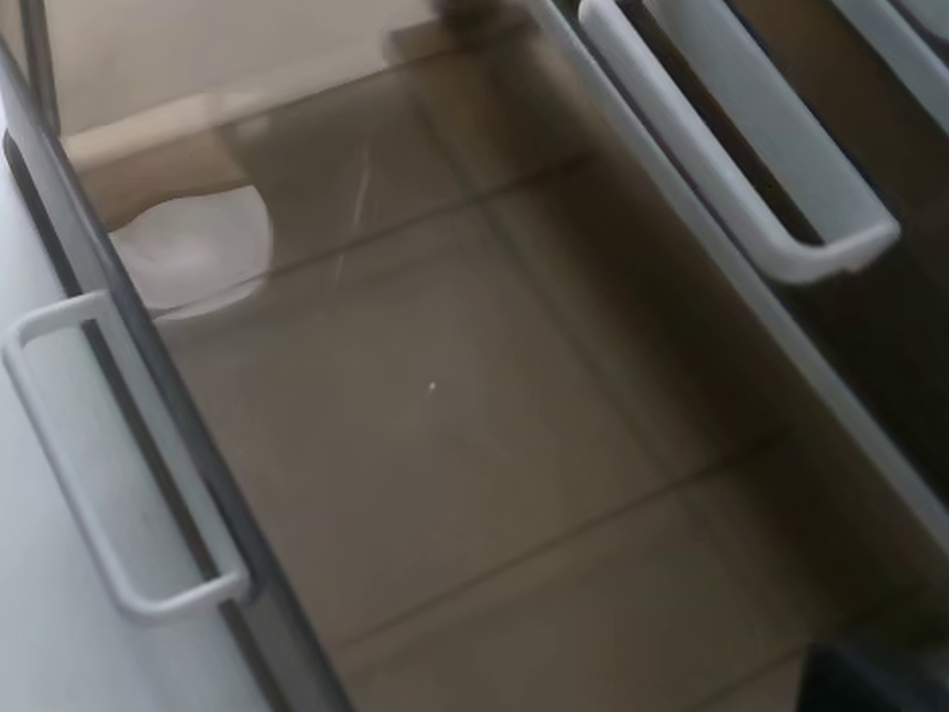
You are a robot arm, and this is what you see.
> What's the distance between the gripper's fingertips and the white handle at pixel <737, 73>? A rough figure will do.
26 centimetres.
